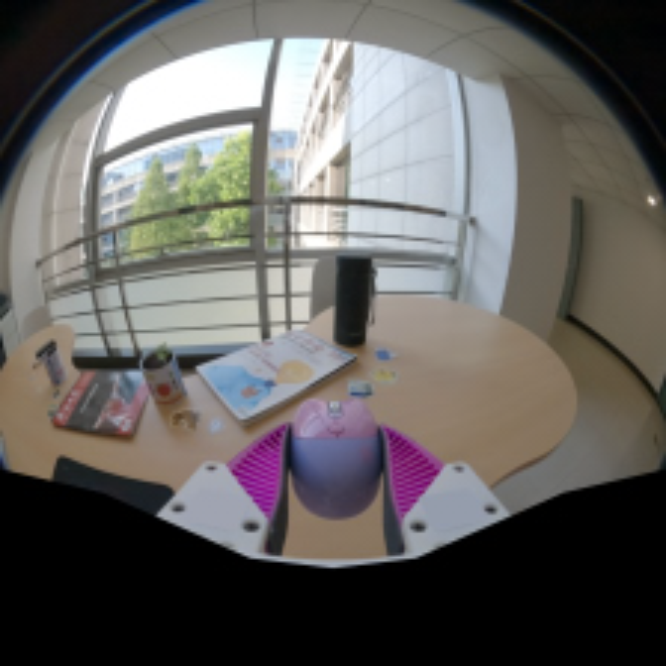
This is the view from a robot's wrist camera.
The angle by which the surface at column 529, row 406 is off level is 0 degrees.
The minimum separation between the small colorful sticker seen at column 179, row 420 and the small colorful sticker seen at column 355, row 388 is 27.2 centimetres.
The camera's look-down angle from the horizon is 26 degrees.
